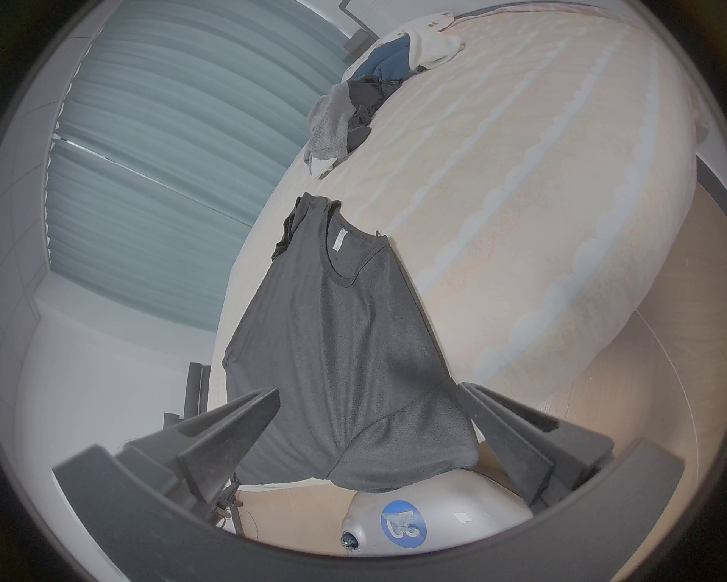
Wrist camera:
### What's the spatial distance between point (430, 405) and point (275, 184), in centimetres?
182.4 centimetres

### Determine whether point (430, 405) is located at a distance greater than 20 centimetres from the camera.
no

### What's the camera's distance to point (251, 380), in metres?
0.346 metres

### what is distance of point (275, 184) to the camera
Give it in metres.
1.448 metres

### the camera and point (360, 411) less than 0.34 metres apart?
yes

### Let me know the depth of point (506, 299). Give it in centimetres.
10.4 centimetres

